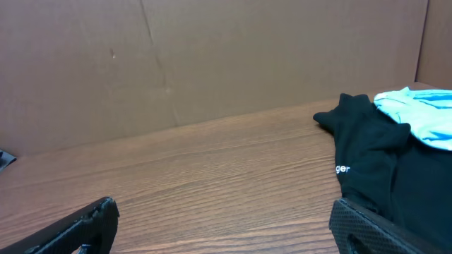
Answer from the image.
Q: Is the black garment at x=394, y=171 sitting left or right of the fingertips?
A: Confirmed: right.
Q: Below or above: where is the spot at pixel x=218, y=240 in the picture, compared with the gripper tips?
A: In the picture, the spot at pixel x=218, y=240 is below the gripper tips.
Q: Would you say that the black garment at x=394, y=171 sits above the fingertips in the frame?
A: Yes.
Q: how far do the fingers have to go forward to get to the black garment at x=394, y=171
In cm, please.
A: It's 19.1 cm.
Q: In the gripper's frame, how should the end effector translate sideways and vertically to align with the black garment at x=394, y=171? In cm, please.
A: It's 23.6 cm to the right and 11.8 cm down in the gripper's frame.
